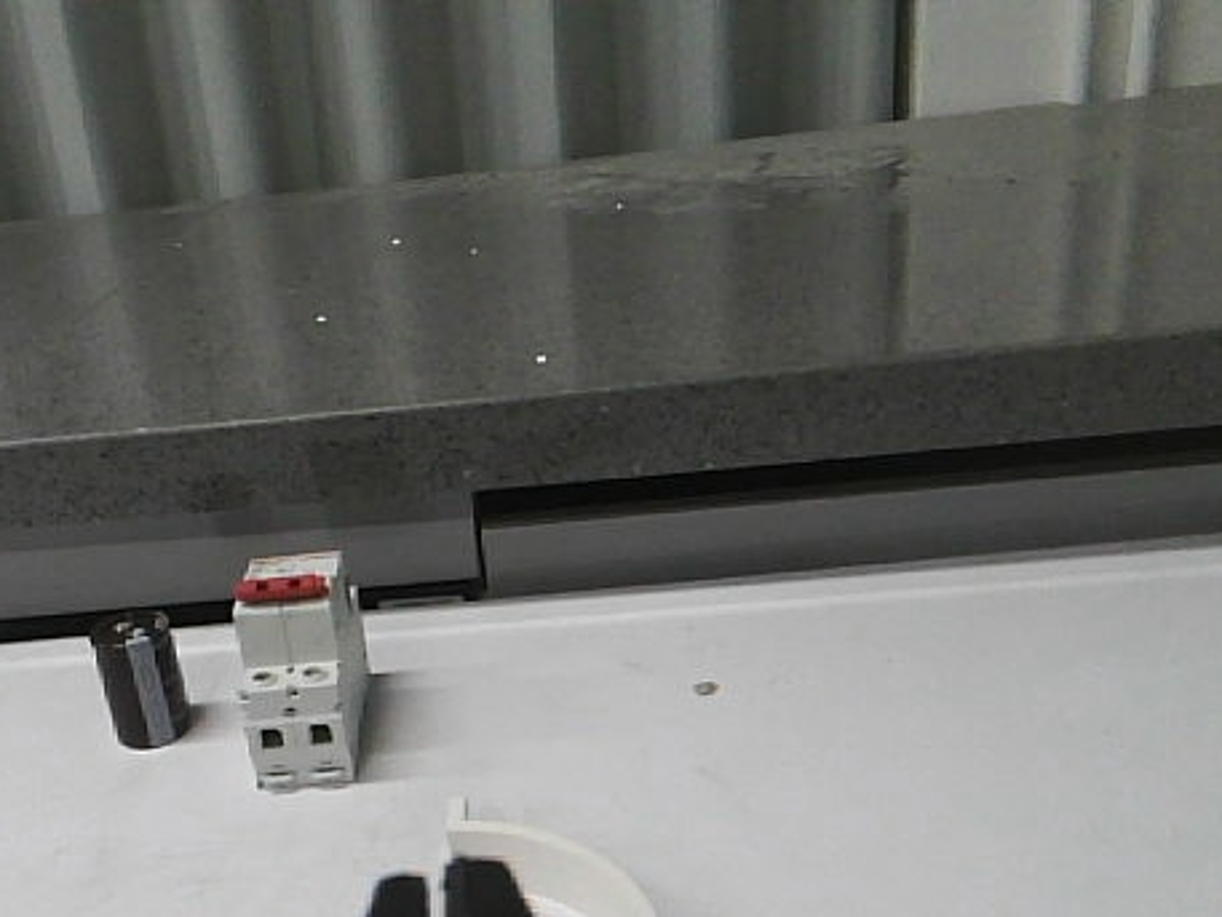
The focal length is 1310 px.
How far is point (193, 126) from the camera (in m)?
1.077
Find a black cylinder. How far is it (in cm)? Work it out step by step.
Position in the image: (132, 642)
Edge pixels: (126, 616), (157, 743)
Span in the image = sqrt((157 - 126)^2 + (743 - 616)^2) = 131 px
Actual span: about 5.0 cm
Distance = focal length * actual span / span in the image = 1310 * 5.0 / 131 = 50.0 cm
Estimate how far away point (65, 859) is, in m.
0.450
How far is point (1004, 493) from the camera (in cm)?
56.1
